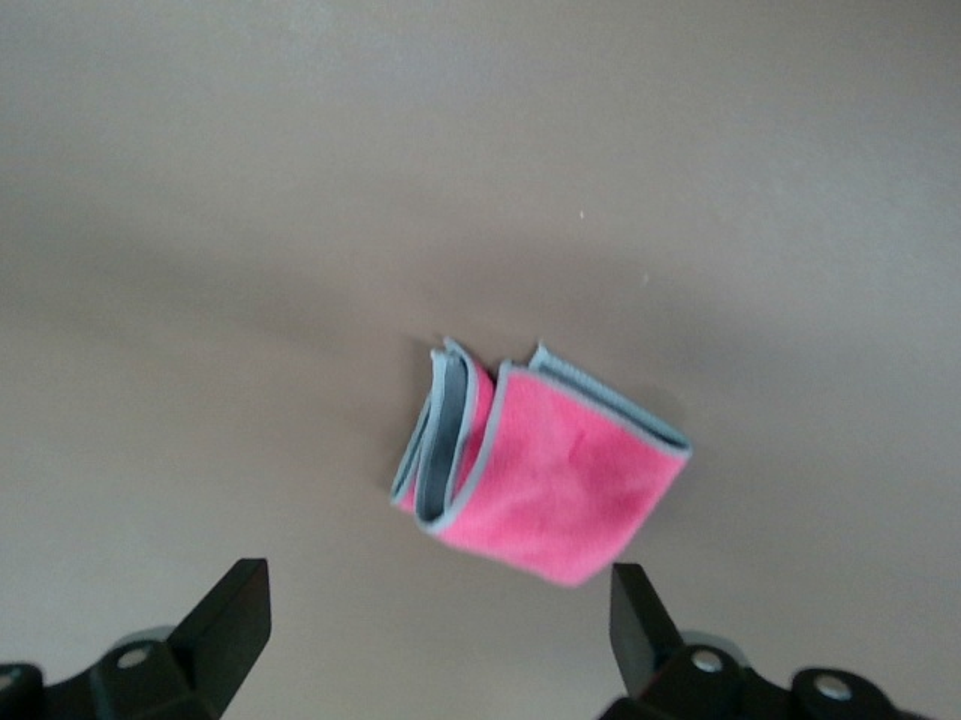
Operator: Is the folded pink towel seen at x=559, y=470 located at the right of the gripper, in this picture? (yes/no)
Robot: yes
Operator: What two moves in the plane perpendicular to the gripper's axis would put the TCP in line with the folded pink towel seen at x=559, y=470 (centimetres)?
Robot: 5.5 cm right and 2.2 cm down
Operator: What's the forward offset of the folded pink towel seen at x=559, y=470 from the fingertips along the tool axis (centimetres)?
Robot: roughly 16.7 cm
